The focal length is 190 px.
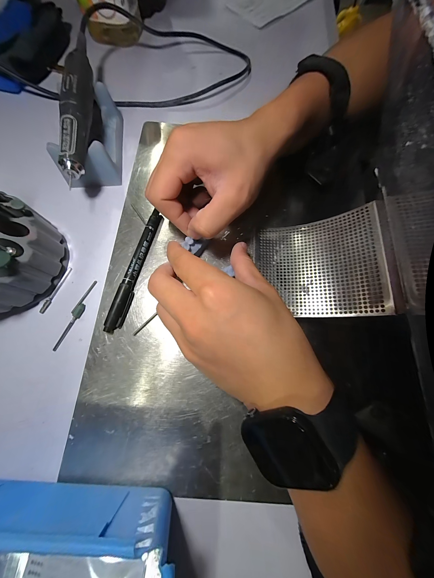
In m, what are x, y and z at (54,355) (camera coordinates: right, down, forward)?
(-0.149, 0.062, 0.179)

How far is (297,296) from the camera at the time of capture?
18.7cm

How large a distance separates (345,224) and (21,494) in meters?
0.329

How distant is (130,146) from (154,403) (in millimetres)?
300

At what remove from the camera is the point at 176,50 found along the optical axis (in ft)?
1.005

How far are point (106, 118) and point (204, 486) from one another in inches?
15.72

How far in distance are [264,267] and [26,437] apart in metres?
0.255

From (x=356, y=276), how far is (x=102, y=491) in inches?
10.23

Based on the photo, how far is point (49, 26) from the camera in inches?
10.80

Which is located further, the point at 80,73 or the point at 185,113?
the point at 185,113

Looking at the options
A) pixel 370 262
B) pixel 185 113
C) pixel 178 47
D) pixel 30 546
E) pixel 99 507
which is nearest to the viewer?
pixel 30 546

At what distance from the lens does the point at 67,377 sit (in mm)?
174

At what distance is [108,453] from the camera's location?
0.523 feet

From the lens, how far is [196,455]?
0.529 feet

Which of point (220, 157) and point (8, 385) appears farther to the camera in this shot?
point (8, 385)

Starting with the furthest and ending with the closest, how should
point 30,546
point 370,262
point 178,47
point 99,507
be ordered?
1. point 178,47
2. point 370,262
3. point 99,507
4. point 30,546

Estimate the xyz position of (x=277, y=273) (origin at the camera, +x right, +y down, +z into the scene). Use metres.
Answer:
(0.062, -0.016, 0.198)

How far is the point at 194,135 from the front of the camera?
0.465ft

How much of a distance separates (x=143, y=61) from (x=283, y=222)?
0.349 m

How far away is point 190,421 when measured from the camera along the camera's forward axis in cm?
16.8

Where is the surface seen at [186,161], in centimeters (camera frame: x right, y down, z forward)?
(-2.3, -9.5, 14.4)

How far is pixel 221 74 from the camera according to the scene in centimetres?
29.6

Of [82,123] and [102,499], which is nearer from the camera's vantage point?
[102,499]
